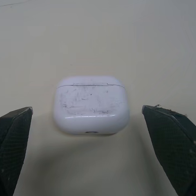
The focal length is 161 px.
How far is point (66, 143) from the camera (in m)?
0.107
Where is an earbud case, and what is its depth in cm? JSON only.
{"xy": [90, 104], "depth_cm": 9.9}
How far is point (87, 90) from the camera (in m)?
0.105
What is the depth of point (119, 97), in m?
0.102
